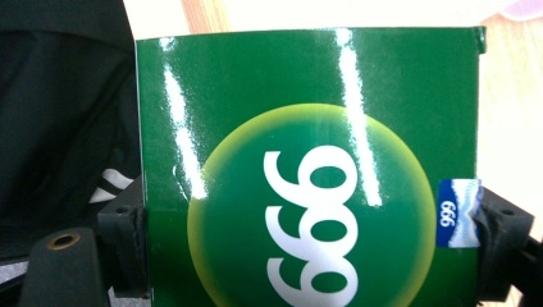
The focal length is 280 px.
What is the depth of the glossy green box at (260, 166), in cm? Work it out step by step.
Physical size ≈ 7.8 cm
Edge pixels: (144, 166), (474, 166)
Size in pixels = 474 − 144 = 330 px
Distance = focal length × physical size / size in pixels = 280 × 7.8 / 330 = 6.6 cm
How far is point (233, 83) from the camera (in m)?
0.06
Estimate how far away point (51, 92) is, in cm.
21.8
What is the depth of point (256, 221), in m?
0.07
